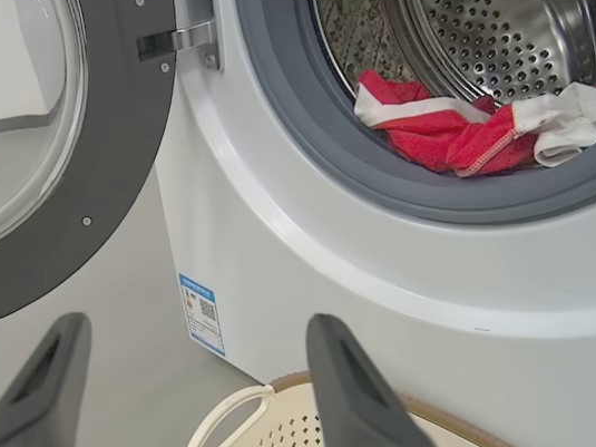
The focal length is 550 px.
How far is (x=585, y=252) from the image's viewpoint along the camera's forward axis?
1.259 ft

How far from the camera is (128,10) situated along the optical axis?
0.440 meters

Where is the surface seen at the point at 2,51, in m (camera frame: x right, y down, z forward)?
(-0.219, -0.130, 0.386)

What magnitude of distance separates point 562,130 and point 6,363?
0.738 metres

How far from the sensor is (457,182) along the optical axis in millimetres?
451

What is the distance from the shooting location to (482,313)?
1.454 ft

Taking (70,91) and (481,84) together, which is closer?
(70,91)

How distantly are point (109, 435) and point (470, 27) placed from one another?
0.678 m

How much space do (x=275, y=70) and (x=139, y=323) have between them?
511 millimetres

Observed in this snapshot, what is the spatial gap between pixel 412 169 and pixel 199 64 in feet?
0.715

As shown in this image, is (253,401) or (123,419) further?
(123,419)

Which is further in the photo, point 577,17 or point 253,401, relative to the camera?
point 577,17

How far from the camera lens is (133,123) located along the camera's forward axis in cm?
47.4

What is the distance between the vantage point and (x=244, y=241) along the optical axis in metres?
0.569

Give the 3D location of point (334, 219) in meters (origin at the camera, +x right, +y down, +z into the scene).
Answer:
(0.029, -0.004, 0.504)

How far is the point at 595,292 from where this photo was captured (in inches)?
15.22

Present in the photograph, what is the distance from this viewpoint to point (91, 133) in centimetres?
44.8

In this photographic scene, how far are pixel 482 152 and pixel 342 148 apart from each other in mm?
102

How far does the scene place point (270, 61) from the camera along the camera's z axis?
0.478m

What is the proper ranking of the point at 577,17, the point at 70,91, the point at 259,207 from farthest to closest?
the point at 577,17 > the point at 259,207 > the point at 70,91

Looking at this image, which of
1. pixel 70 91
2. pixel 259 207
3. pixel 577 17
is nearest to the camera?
pixel 70 91

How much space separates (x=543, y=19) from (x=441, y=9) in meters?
0.125

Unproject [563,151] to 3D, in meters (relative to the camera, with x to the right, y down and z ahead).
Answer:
(0.183, -0.050, 0.442)
